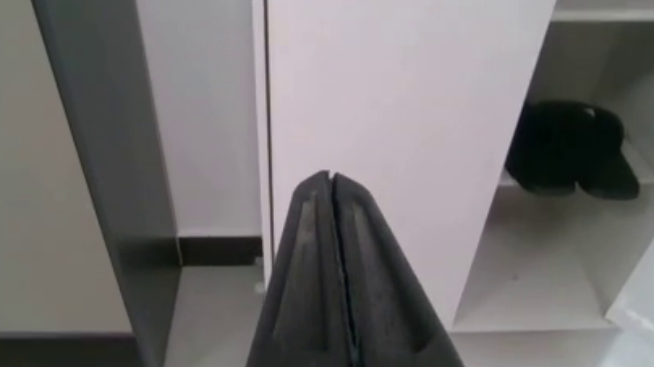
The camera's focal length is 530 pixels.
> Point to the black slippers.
(577, 151)
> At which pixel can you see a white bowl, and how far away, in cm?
I can't answer that: there isn't a white bowl in the photo.
